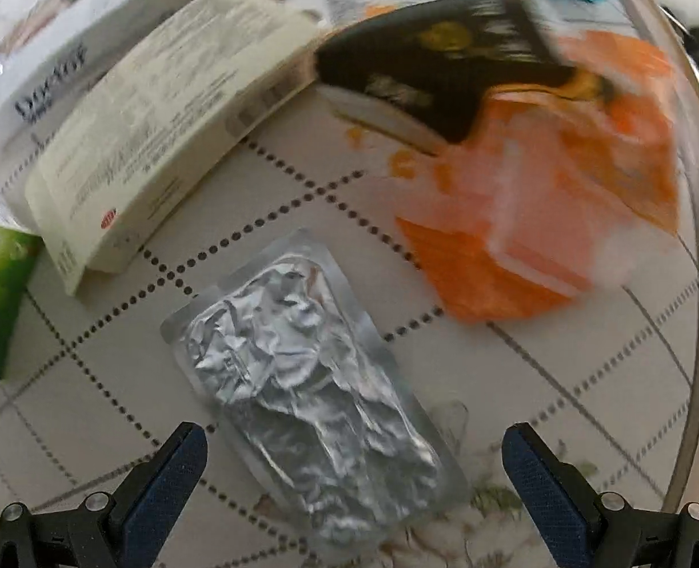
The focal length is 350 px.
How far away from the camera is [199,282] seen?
113mm

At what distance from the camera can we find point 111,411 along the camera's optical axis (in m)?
0.106

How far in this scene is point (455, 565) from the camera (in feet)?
0.319

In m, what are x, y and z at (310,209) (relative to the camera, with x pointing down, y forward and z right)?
(-0.026, 0.119, -0.013)

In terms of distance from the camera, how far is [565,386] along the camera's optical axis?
0.358 feet

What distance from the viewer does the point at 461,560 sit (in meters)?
0.098

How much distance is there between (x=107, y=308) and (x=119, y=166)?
0.055m

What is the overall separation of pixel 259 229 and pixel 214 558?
130mm

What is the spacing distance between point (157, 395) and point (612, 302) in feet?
0.585

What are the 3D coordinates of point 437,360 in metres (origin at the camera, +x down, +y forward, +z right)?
(0.025, 0.112, 0.029)

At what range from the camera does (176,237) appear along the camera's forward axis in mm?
113

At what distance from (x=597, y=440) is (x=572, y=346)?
1.65 inches

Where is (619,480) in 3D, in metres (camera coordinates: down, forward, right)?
(0.082, 0.103, 0.121)

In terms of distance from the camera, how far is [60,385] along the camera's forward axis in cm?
10.9

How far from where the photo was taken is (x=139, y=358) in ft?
0.358

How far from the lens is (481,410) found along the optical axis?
108 mm

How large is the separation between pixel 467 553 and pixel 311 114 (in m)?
0.178

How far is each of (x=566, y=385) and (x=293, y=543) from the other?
11.8 centimetres

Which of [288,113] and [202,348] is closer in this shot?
[202,348]
